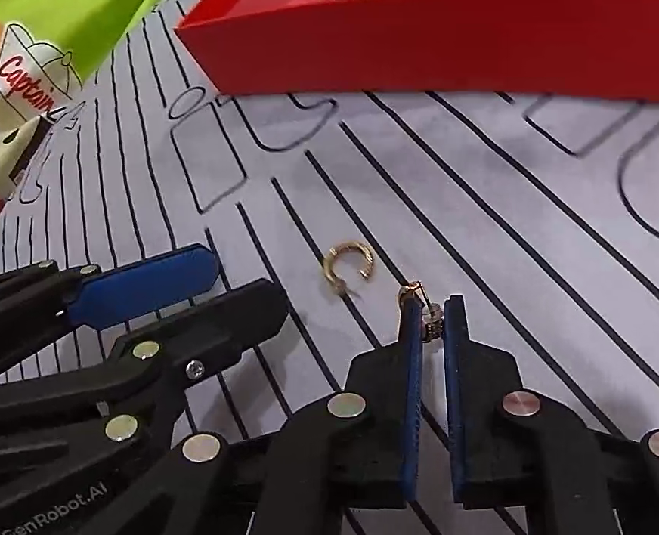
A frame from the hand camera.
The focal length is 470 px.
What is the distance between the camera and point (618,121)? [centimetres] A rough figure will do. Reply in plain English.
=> I'd estimate 13 centimeters.
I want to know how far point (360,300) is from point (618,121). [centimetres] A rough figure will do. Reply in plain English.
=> Around 11 centimeters.
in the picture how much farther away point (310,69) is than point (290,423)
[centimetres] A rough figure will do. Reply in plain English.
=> Just about 11 centimeters.
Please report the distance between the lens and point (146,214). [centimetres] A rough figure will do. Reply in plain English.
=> Roughly 22 centimeters from the viewpoint.
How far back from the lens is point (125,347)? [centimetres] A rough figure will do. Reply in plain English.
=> Point (125,347) sits about 11 centimeters away.
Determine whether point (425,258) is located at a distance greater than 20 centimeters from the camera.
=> no
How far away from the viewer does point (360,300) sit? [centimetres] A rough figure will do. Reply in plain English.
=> It's 15 centimeters away.
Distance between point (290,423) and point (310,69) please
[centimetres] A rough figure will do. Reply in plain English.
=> roughly 15 centimeters
